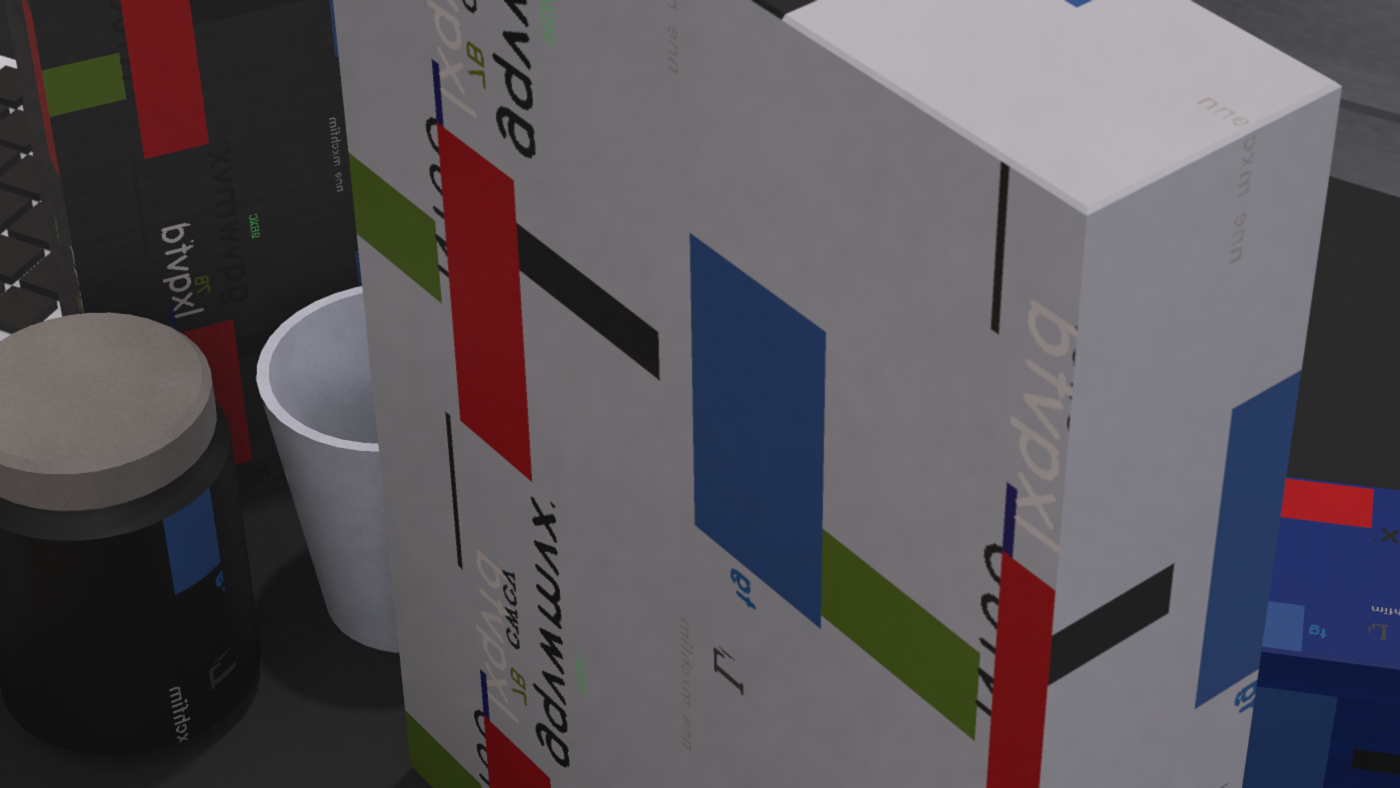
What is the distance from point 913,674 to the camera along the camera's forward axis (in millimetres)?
537

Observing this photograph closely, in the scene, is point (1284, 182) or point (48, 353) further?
point (48, 353)

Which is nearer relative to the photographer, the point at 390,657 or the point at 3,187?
the point at 390,657

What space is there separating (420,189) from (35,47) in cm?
16.3

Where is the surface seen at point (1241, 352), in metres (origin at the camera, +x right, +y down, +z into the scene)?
(0.088, -0.007, 0.490)

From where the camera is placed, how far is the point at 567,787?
26.78 inches

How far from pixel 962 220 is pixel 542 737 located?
0.810ft

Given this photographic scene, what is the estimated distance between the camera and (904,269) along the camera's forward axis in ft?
1.600

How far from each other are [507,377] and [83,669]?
17.1 cm

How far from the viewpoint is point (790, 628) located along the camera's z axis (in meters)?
0.567

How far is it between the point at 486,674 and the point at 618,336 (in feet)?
0.467

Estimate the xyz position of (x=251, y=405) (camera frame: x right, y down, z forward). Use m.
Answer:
(-0.122, 0.003, 0.822)

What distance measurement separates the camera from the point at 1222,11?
153.0 centimetres

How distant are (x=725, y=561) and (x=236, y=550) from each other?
0.670 feet

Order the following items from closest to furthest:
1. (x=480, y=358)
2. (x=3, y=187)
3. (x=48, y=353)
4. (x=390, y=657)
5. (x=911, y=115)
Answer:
(x=911, y=115) → (x=480, y=358) → (x=48, y=353) → (x=390, y=657) → (x=3, y=187)

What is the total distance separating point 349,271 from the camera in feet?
2.655

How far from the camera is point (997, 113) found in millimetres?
464

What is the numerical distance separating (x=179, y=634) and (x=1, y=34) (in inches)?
14.16

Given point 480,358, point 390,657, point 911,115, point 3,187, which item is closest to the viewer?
point 911,115

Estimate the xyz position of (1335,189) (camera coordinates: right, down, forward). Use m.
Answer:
(0.198, -0.064, 0.944)

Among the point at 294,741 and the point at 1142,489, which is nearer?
the point at 1142,489

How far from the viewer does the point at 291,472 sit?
29.71 inches

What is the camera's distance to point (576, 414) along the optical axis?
602 mm
